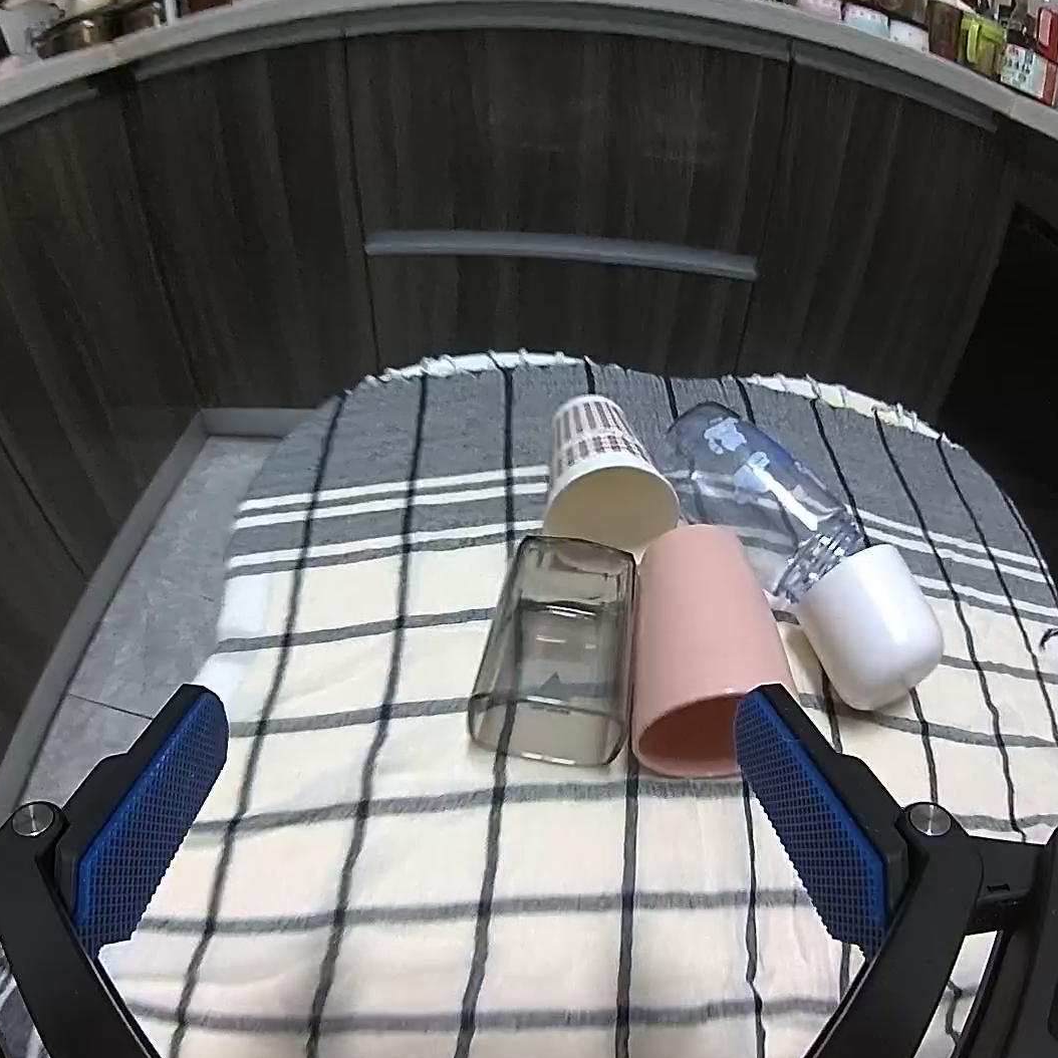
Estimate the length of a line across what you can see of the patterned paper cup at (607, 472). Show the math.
True span ≈ 6.1 cm
Edge pixels: (550, 467), (664, 477)
Apparent span = sqrt((664 - 550)^2 + (477 - 467)^2) = 114 px
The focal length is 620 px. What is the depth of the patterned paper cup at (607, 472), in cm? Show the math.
Depth = focal length * true span / apparent span = 620 * 6.1 / 114 = 33.2 cm
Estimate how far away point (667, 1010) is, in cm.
18.2
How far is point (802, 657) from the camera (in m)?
0.298
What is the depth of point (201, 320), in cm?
98.7
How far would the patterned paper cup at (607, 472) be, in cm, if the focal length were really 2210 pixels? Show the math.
Depth = focal length * true span / apparent span = 2210 * 6.1 / 114 = 118.3 cm
